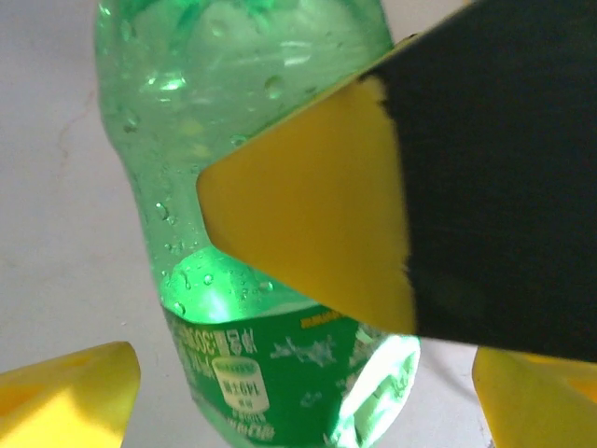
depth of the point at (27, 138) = 232 millimetres
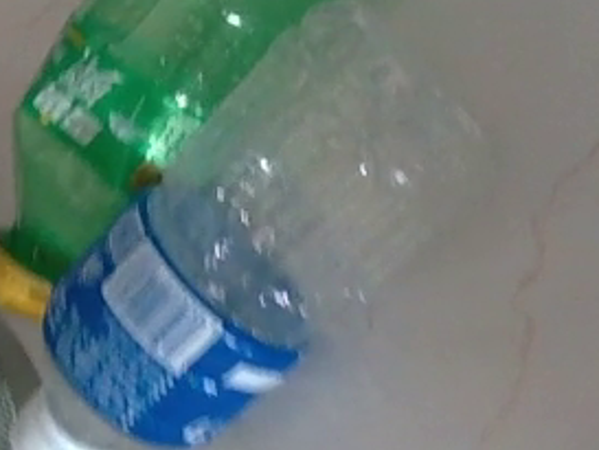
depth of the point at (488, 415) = 220 millimetres
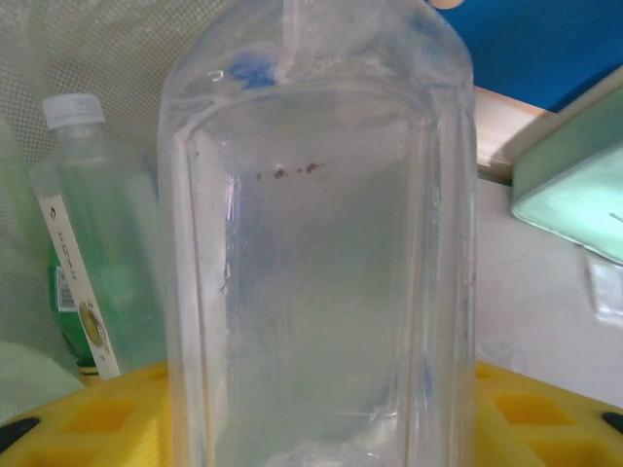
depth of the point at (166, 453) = 69 millimetres
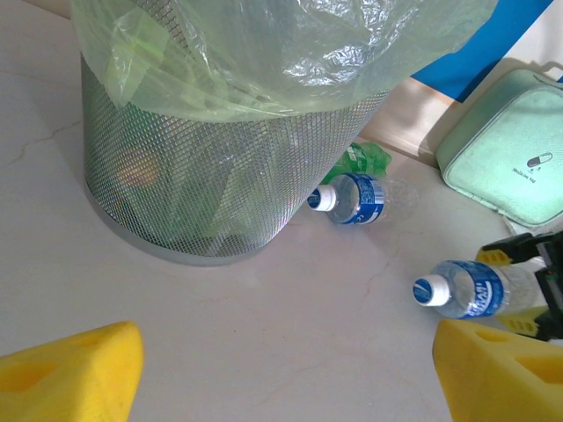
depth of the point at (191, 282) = 300 millimetres
